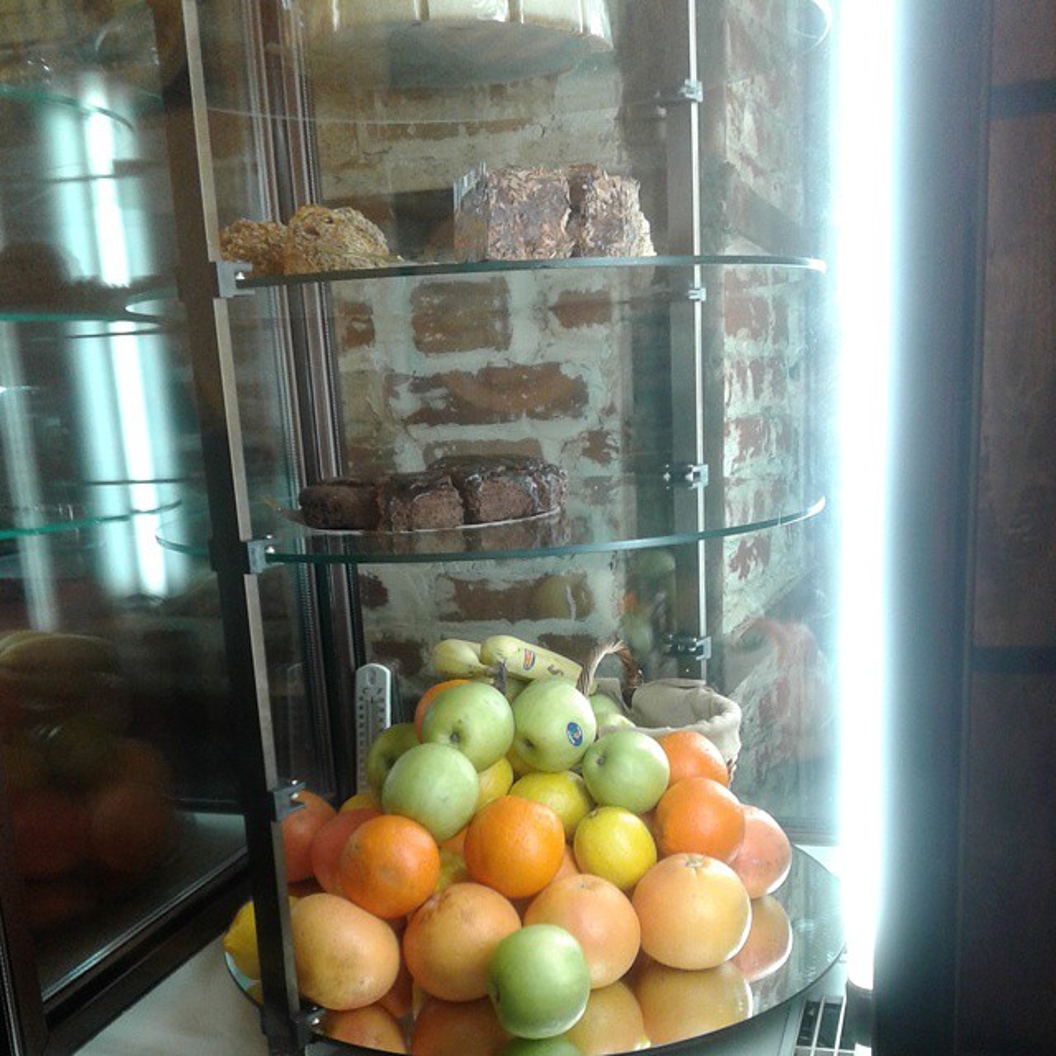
Question: Tell me the distance between the camera and the green apple seen at [538, 980]. Use feet.
Answer: 3.8 feet

Question: What is the depth value of the banana bunch seen at [500, 659] (feet)?
Answer: 4.8 feet

Question: Please tell me the depth of the fruit in lower case seen at [692, 911] as seen from the camera. Use feet.
Answer: 4.1 feet

